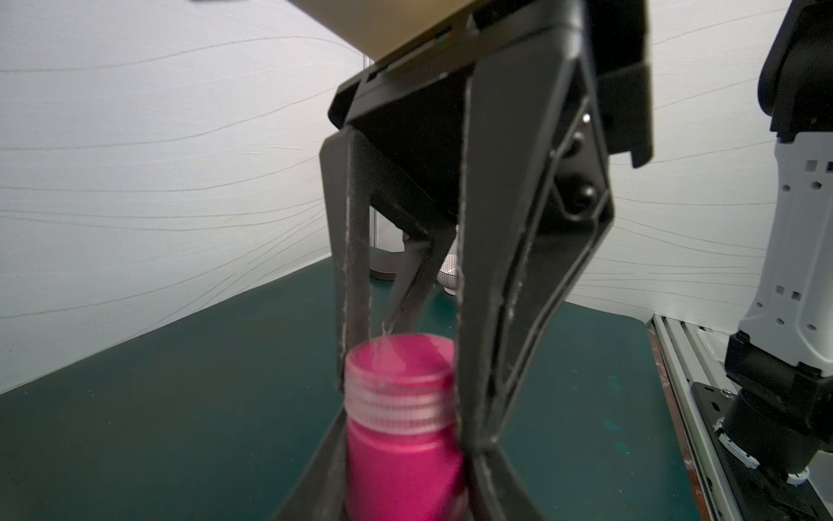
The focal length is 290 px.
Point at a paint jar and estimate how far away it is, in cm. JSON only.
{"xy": [401, 455], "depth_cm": 6.7}
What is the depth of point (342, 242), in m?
0.10
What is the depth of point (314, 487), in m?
0.06
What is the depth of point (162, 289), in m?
0.47
